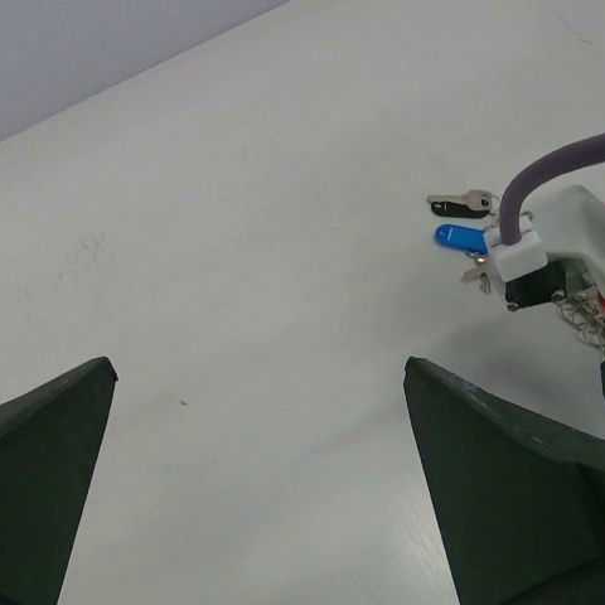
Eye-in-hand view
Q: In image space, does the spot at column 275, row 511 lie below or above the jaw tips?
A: below
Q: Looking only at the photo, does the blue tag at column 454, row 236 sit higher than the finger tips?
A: yes
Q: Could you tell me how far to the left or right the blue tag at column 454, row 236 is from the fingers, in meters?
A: 0.169m to the right
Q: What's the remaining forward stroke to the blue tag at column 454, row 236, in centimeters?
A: ~22.4cm
